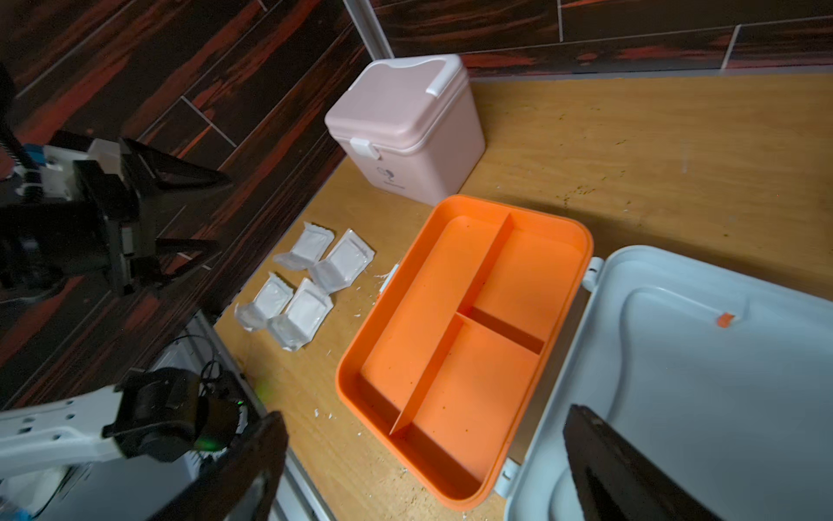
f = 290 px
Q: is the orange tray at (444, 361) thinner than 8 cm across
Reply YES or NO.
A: NO
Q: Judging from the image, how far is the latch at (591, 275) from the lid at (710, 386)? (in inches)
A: I'd say 4 in.
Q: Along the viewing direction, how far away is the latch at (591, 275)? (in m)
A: About 0.22 m from the camera.
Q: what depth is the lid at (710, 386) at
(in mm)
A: It's 189 mm away.
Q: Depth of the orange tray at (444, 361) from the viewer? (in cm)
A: Maybe 25 cm.
